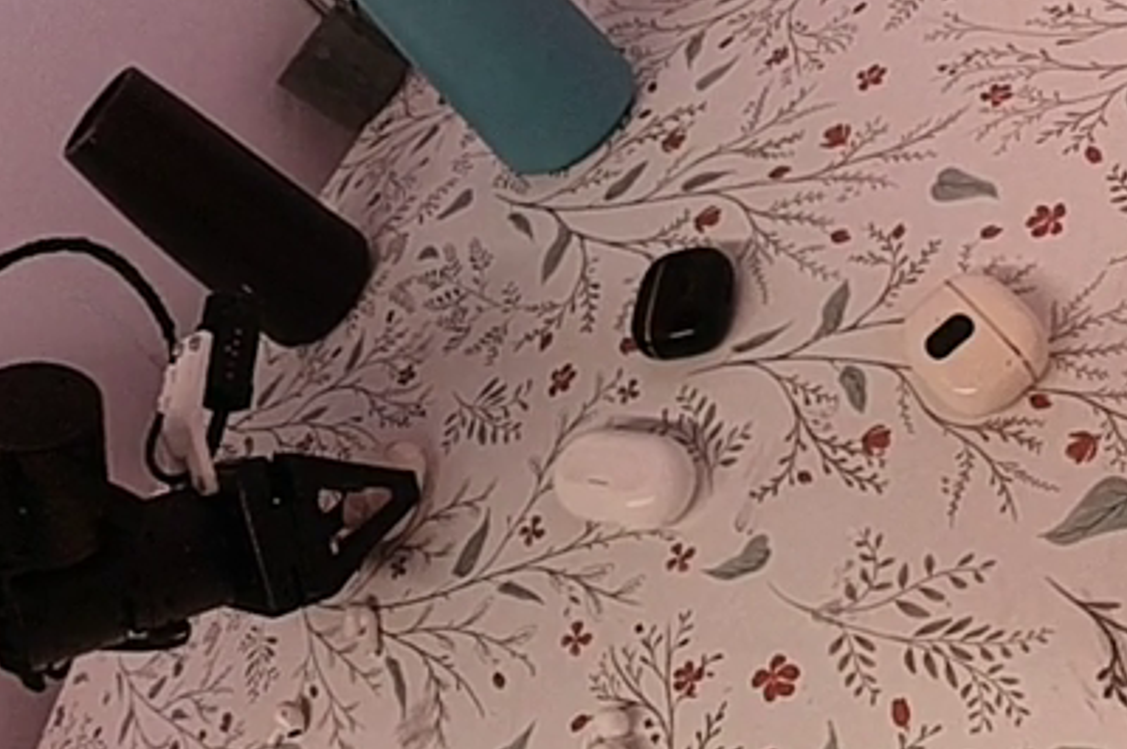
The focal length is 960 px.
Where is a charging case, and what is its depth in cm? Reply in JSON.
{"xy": [976, 344], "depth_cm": 31.7}
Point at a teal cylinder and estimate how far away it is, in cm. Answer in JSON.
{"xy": [488, 29], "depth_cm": 48.3}
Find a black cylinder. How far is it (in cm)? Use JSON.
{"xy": [187, 184], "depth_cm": 52.4}
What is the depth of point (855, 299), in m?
0.39
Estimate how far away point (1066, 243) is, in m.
0.35
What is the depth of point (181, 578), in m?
0.36
